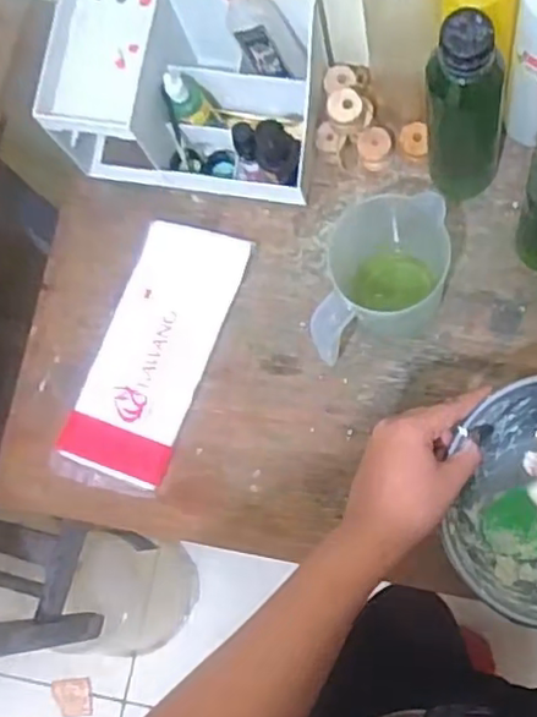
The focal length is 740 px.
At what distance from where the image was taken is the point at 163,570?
1.416 meters

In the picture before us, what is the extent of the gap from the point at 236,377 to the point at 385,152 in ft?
0.858

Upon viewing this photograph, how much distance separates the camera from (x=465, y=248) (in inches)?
28.55

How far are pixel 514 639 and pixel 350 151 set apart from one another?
0.901 metres

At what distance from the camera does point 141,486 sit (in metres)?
0.731

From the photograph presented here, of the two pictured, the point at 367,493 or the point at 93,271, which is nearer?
the point at 367,493

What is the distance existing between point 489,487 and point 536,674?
0.771m

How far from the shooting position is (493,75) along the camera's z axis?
1.984 ft

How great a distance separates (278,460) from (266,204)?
25.7 centimetres

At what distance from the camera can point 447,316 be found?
0.715m

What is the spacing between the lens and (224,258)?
0.772 metres

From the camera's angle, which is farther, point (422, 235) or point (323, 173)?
point (323, 173)

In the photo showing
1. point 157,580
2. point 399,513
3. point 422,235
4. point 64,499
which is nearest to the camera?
point 399,513

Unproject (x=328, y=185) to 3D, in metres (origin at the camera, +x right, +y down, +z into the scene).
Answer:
(0.065, -0.165, 0.783)

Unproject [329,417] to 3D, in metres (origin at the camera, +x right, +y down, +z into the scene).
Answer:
(0.060, 0.059, 0.710)

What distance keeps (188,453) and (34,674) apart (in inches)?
37.90

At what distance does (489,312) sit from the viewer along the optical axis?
70.7 cm

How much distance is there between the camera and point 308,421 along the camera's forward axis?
0.714 m

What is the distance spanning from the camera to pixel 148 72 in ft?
2.469

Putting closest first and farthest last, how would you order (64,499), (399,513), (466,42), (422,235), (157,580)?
(399,513) < (466,42) < (422,235) < (64,499) < (157,580)

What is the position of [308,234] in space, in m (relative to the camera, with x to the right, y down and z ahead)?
(0.045, -0.117, 0.779)

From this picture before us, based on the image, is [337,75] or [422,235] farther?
[337,75]

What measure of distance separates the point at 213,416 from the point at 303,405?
8.8cm
